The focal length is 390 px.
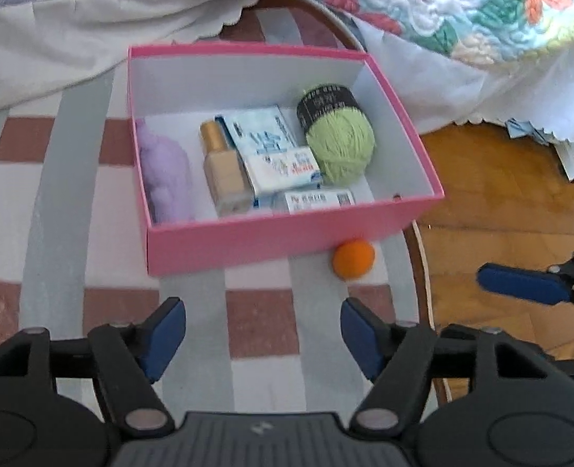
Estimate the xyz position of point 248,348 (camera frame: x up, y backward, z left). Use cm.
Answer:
(-10.7, -35.3, 3.5)

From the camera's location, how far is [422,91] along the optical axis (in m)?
0.481

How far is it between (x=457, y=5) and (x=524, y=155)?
0.447 meters

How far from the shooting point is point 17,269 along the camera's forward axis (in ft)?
1.001

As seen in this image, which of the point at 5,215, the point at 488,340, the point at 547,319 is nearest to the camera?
the point at 488,340

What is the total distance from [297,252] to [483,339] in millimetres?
307

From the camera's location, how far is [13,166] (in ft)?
1.128

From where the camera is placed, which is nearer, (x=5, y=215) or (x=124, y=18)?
(x=5, y=215)

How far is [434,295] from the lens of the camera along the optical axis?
0.457m

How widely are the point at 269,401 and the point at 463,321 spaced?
0.270 metres

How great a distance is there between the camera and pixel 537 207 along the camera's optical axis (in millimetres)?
629

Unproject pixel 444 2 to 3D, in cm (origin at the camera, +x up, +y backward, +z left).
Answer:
(25.9, -36.6, -18.6)

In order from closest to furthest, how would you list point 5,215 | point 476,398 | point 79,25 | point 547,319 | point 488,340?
point 476,398 → point 488,340 → point 5,215 → point 79,25 → point 547,319

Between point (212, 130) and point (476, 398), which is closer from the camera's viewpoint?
point (476, 398)

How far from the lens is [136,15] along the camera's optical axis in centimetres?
39.5

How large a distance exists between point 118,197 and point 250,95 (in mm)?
196

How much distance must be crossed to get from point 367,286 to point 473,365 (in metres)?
0.348

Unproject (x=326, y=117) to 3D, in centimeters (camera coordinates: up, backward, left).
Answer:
(12.7, -41.9, -4.5)

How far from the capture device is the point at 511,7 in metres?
0.340

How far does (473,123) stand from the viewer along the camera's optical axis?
0.661 m

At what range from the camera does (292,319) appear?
14.96 inches

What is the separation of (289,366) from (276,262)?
0.347 feet

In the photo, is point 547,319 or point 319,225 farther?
point 547,319
